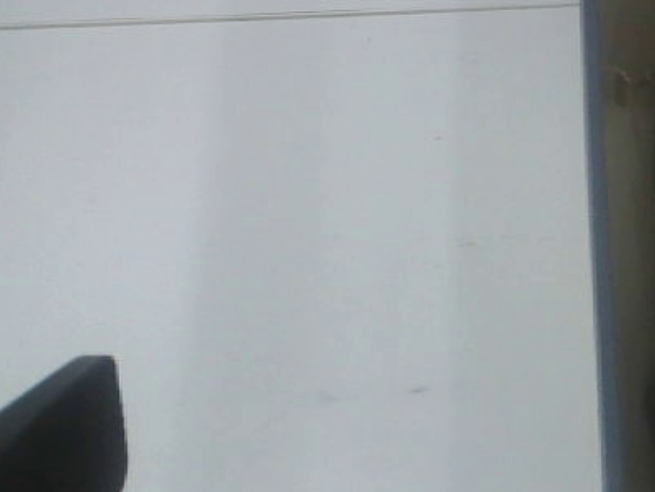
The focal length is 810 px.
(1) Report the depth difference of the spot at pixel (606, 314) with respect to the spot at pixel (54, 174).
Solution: -0.308 metres
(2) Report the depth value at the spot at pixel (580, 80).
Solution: 0.463 metres
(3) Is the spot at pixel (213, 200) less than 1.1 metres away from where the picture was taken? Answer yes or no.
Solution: yes
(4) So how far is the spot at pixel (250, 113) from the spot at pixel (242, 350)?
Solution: 0.147 metres
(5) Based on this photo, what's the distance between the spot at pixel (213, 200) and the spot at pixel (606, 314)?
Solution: 0.318 metres
